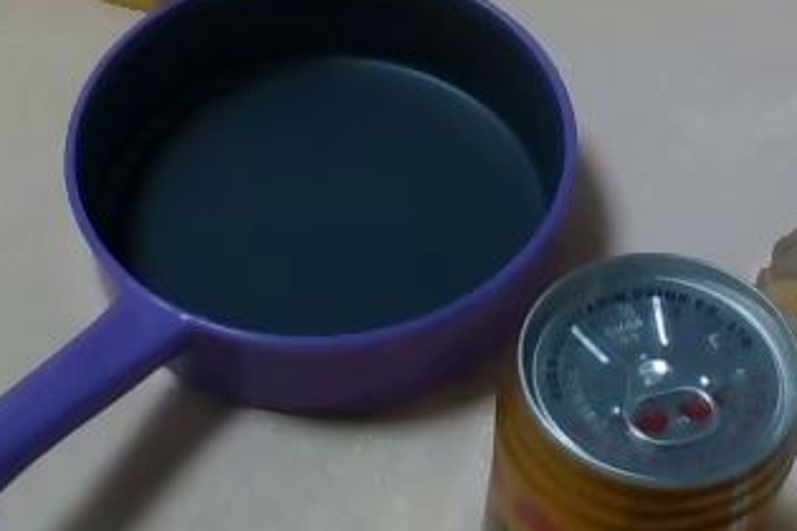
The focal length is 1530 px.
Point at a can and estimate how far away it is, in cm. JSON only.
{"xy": [651, 393], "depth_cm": 32.8}
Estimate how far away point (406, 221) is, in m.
0.459
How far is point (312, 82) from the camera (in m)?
0.490
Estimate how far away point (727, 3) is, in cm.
50.8
